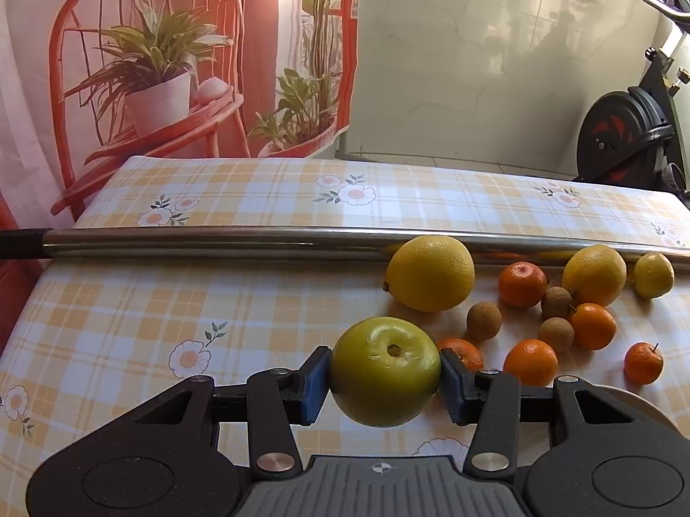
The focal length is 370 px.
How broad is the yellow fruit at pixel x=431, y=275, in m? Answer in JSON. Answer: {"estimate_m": 0.062}
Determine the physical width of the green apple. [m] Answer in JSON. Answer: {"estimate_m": 0.040}
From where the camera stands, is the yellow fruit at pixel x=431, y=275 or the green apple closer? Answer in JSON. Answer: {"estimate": "green apple"}
